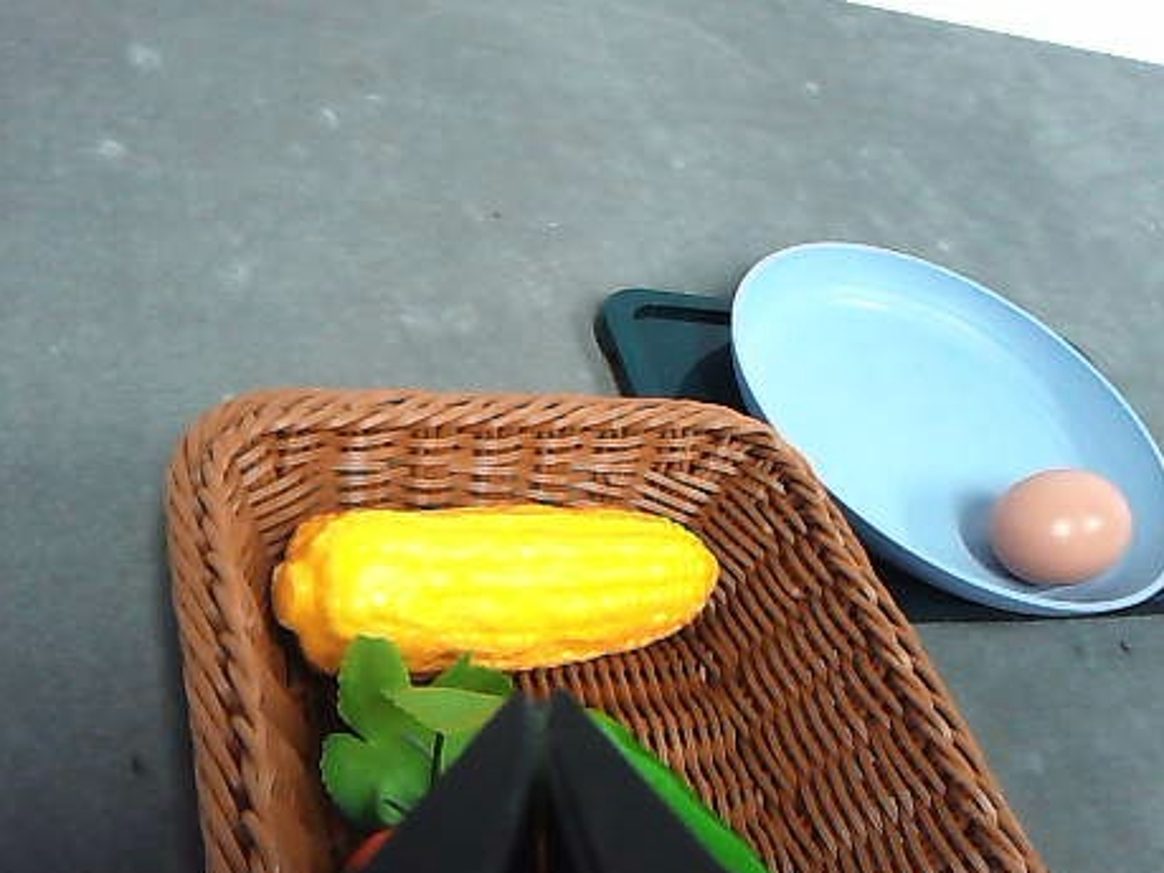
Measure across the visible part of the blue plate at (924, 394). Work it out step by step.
Physical size ≈ 20.2 cm
Edge pixels: (778, 254), (1130, 605)
Size in pixels = √((1130 - 778)² + (605 - 254)²) = 497 px
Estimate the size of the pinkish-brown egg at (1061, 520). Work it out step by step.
Physical size ≈ 4.5 cm
Edge pixels: (1061, 470), (1061, 584)
Size in pixels = 584 - 470 = 114 px
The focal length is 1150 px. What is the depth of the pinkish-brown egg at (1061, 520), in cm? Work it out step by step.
Distance from the camera = focal length · physical size / size in pixels = 1150 · 4.5 / 114 = 45.4 cm
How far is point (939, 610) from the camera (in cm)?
43.4
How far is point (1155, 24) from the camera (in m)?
0.97
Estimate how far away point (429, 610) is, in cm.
29.2
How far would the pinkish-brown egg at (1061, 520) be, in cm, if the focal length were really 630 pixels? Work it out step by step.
Distance from the camera = focal length · physical size / size in pixels = 630 · 4.5 / 114 = 24.9 cm
